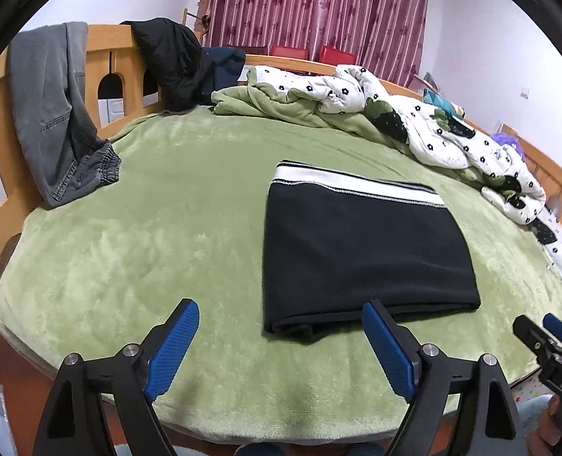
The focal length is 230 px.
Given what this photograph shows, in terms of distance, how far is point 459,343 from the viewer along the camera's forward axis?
20.7 centimetres

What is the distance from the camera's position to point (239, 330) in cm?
20.3

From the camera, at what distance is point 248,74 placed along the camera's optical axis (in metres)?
0.892

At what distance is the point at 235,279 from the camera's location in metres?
0.248

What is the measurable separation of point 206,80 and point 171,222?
33.04 inches

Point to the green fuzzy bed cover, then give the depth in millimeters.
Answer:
[171,222], 307 millimeters

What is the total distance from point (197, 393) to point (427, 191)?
0.464 m

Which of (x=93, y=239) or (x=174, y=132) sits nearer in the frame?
(x=93, y=239)

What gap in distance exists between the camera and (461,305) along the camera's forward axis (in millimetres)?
236

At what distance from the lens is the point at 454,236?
0.310m

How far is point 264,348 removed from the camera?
19.2cm

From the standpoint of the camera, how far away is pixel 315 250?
258 millimetres

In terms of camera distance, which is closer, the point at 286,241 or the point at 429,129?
the point at 286,241

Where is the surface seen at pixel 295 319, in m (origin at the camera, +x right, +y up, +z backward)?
(0.012, -0.080, -0.192)

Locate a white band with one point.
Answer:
[359,184]

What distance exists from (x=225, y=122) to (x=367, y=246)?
26.07 inches

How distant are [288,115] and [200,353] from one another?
80.2 centimetres

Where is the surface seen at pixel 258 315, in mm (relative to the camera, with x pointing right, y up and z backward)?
(-22, -86, -218)

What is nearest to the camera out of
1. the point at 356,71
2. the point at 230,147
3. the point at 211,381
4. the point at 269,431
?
the point at 269,431
